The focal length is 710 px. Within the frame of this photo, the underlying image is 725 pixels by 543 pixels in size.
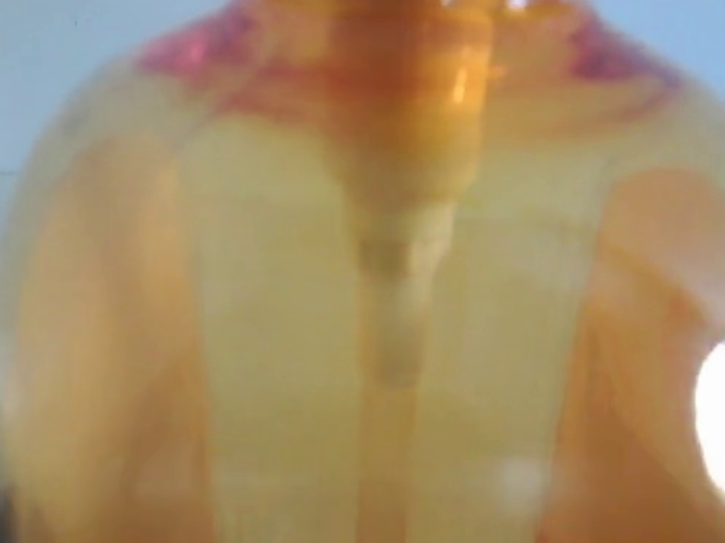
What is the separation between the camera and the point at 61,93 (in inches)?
20.21

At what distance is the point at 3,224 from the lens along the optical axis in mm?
498

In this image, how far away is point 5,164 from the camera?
552 millimetres

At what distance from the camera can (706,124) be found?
0.507 metres
